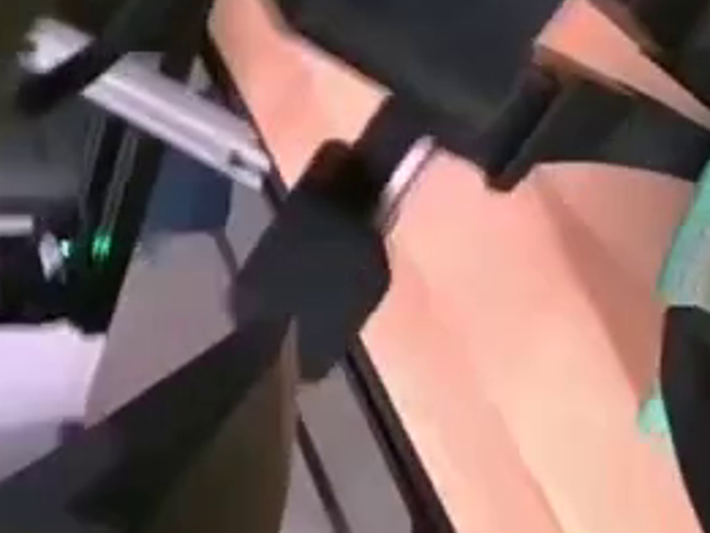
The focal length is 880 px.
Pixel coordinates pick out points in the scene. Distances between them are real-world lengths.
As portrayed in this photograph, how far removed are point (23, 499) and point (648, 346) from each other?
20.9cm

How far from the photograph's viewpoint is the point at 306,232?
0.164 meters

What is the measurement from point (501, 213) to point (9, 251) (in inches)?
17.53

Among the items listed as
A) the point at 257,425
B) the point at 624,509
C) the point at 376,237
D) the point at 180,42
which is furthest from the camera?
the point at 180,42

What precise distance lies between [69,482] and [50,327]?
62.0cm

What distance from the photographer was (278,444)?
95mm

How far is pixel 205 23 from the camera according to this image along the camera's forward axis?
487 mm

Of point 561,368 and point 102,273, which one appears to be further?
point 102,273

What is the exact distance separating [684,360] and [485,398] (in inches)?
8.38

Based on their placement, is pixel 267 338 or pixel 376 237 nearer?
pixel 267 338

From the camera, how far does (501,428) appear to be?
0.300 metres

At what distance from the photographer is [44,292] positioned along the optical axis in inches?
24.90

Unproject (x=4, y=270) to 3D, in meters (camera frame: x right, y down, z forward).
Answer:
(-0.241, 0.002, 0.621)

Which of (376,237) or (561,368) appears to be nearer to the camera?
(376,237)

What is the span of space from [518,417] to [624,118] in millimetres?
154

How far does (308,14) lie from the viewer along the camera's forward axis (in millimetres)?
103

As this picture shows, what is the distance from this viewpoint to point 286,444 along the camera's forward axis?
99mm

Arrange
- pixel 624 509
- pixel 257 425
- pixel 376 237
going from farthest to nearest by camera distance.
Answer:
pixel 624 509 → pixel 376 237 → pixel 257 425

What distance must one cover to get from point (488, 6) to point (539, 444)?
20.7 cm

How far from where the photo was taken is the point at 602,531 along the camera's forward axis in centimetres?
26.5

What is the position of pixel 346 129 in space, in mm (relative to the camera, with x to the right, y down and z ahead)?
(-3, -59, 372)

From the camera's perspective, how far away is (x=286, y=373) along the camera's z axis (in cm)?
9.5

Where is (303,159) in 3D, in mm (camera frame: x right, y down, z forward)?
(-23, -50, 407)
